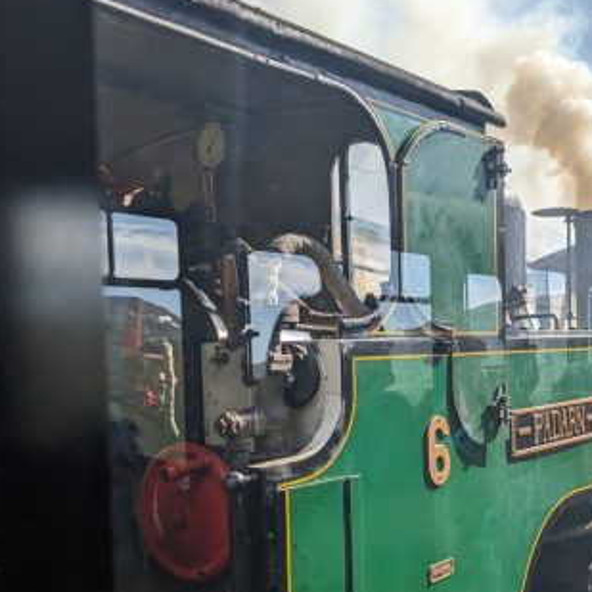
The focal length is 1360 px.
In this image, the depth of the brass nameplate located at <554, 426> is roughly 13.7 ft.
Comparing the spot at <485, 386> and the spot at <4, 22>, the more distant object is the spot at <485, 386>.
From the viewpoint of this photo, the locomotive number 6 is 12.0 ft away.
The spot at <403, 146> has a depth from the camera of 11.9 ft.
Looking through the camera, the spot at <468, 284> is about 12.3 ft away.
